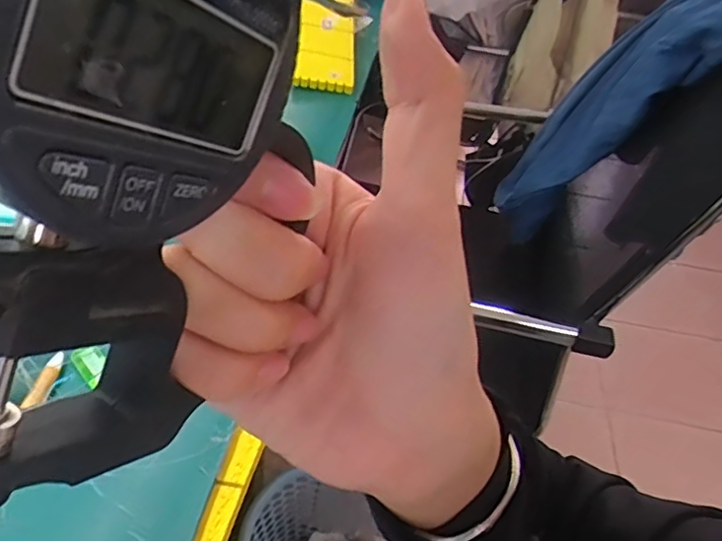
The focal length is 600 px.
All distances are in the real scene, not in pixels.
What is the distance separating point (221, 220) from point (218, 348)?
0.102 feet

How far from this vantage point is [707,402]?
1.485 metres

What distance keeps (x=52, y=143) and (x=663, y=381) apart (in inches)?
65.34

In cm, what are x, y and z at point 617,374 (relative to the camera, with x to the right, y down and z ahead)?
(63.3, 25.7, 148.3)

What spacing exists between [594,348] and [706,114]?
1.067 ft

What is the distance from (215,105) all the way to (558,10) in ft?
5.054

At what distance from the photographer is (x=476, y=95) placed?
156.4cm

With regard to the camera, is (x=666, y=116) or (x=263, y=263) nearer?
(x=263, y=263)

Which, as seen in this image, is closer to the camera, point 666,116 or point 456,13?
point 666,116

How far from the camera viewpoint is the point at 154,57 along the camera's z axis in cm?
8.2

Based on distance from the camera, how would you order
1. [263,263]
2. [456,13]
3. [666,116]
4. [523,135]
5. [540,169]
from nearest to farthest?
1. [263,263]
2. [666,116]
3. [540,169]
4. [456,13]
5. [523,135]

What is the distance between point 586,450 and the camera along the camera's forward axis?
1.499 metres

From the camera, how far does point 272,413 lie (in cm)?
16.5

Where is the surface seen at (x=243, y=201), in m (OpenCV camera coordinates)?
(-0.027, -0.016, 0.136)

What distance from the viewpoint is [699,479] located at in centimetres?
146.9

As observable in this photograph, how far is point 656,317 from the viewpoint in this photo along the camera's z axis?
1.661 m

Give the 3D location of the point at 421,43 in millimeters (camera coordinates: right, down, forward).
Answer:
(15, -55, 143)

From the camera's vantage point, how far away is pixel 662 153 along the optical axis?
2.645ft

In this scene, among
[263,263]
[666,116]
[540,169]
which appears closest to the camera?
[263,263]

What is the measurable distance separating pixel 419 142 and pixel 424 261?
29 millimetres

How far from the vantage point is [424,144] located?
0.143 metres

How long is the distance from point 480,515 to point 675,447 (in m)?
1.459

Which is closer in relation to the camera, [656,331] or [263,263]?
[263,263]
